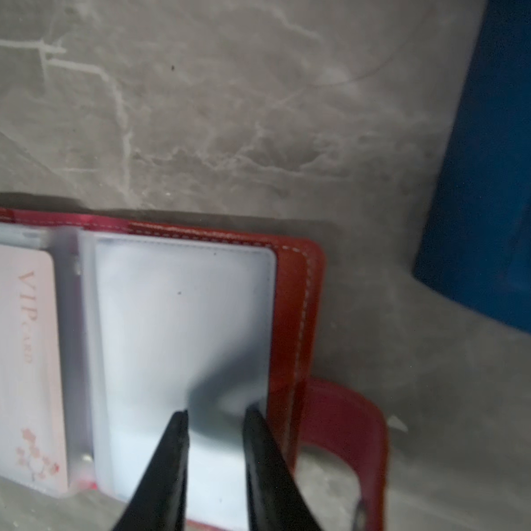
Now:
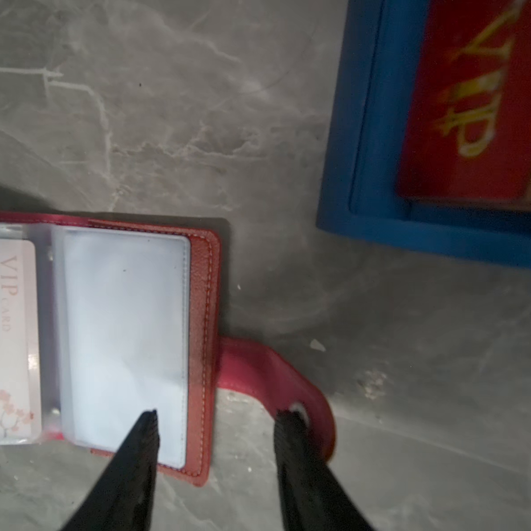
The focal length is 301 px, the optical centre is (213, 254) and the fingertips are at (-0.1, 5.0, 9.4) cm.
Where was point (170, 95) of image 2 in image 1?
[215, 84]
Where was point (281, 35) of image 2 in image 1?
[386, 1]
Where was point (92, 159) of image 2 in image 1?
[105, 167]
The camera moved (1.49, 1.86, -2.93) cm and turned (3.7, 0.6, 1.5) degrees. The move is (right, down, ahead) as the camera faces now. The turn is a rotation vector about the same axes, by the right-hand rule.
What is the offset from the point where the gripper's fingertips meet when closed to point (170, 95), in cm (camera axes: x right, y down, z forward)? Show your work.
Match in image 1: (215, 84)
Lens distortion: small
Without the rotation = (215, 84) rotated by (-3.7, -0.6, -1.5) degrees = (208, 109)
Shift in x = 208 - 170 = 38 px
Pixels from centre = 208 - 213 = -5 px
Depth = (focal length * move right - pixels from centre * move ahead) / shift = (301 * 1.49 - (-5) * (-2.93)) / 38 = (448.49 - 14.65) / 38 = 433.84 / 38 = 11.4 cm
Right of the camera ~ -1.6 cm
Down from the camera ~ -5.7 cm
From the fingertips = (right, down, depth) - fingertips = (-1.6, -5.7, 11.4) - (-0.1, 5.0, 9.4) = (-1.5, -10.7, 2.0) cm
Between the fingers? no
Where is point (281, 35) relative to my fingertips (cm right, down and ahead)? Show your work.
Match in image 1: (386, 1)
Lens distortion: small
Without the rotation = (386, 1) rotated by (-3.7, -0.6, -1.5) degrees = (367, 30)
Shift in x = 367 - 281 = 86 px
Pixels from centre = 367 - 213 = 154 px
Depth = (focal length * move right - pixels from centre * move ahead) / shift = (301 * 1.49 - 154 * (-2.93)) / 86 = (448.49 - (-451.22)) / 86 = 899.71 / 86 = 10.5 cm
Right of the camera ~ 2.4 cm
Down from the camera ~ -7.2 cm
From the fingertips = (right, down, depth) - fingertips = (2.4, -7.2, 10.5) - (-0.1, 5.0, 9.4) = (2.5, -12.2, 1.1) cm
Between the fingers? no
